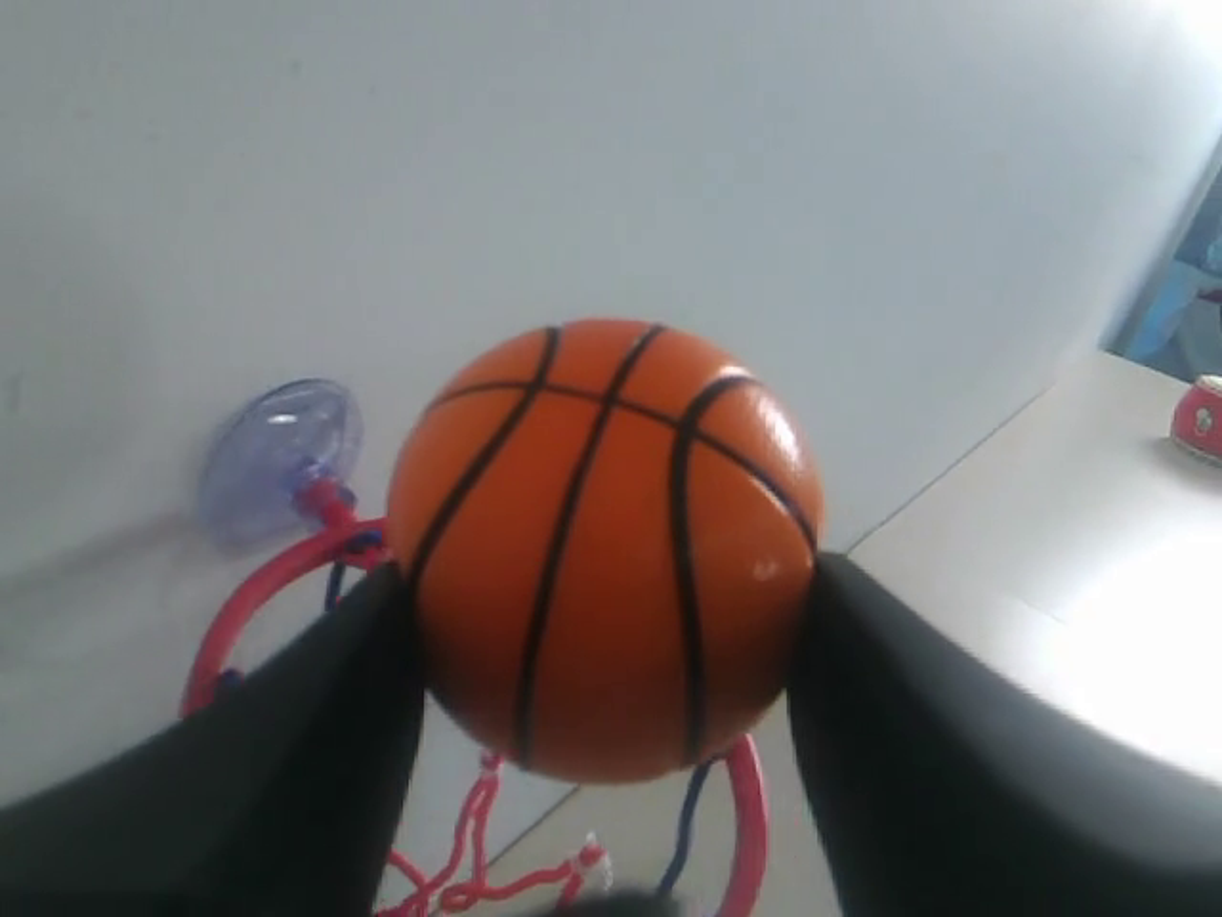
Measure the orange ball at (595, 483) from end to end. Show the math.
True size ≈ 5.5 cm
Endpoints: (552, 330), (677, 767)
Size in the image = √((677 - 552)² + (767 - 330)²) = 455 px
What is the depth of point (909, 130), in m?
0.426
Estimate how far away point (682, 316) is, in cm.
32.0
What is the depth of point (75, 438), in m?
0.160
